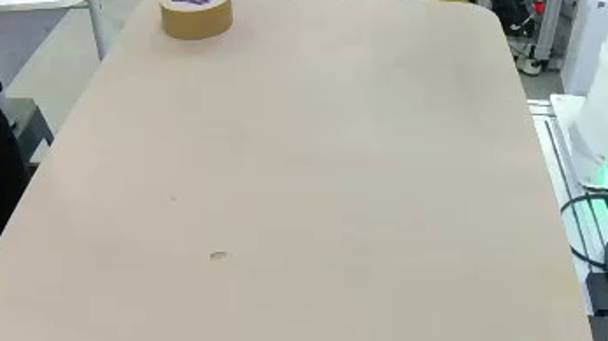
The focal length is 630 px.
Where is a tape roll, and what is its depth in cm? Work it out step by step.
Pixel: (198, 9)
Opposite edges: (161, 16), (232, 9)
Span in the image = √((232 - 161)² + (16 - 9)²) = 71 px
True span ≈ 10.7 cm
Distance from the camera = focal length · true span / span in the image = 630 · 10.7 / 71 = 94.9 cm
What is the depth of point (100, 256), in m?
0.605
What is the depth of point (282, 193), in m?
0.672
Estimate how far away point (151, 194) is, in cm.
67.1
